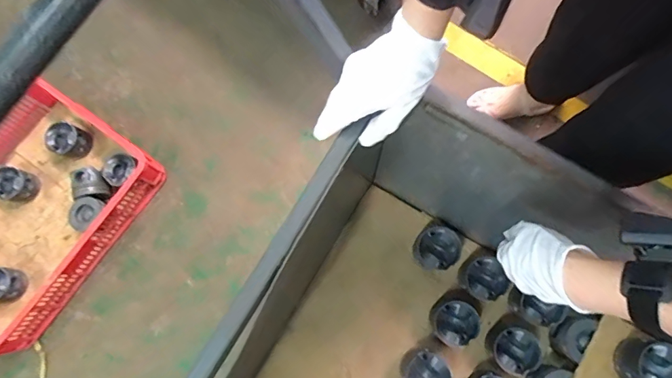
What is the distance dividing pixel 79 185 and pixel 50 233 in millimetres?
167

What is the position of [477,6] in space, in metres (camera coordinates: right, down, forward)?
(0.134, -0.172, 0.405)

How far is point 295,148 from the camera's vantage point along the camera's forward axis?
3.889 ft

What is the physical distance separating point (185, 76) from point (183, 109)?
10.6 centimetres

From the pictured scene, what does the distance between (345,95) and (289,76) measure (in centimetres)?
75.4

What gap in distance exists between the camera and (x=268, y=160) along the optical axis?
118.1 centimetres

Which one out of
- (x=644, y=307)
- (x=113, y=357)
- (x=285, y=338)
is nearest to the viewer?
(x=644, y=307)

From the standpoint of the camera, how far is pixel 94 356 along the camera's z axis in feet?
3.448

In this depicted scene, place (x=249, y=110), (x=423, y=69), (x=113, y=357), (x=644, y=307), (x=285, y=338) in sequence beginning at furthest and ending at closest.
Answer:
1. (x=249, y=110)
2. (x=113, y=357)
3. (x=285, y=338)
4. (x=423, y=69)
5. (x=644, y=307)

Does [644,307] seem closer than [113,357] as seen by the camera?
Yes

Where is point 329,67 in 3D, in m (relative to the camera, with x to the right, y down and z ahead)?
(-0.018, -0.344, 1.216)

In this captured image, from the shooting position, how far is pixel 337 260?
0.946m

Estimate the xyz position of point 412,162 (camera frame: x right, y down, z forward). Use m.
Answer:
(0.130, -0.045, 0.731)

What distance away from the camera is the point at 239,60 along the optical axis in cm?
121.9

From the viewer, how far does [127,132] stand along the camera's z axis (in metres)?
1.175

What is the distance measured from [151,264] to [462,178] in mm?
814

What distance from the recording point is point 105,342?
1.062 metres

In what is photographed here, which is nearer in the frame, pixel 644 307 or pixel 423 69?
pixel 644 307

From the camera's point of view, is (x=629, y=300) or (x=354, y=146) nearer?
(x=629, y=300)

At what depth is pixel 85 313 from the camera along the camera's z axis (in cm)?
108.1

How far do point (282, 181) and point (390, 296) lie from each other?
427 mm

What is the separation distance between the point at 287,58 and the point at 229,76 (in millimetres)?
175

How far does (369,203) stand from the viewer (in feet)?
3.146
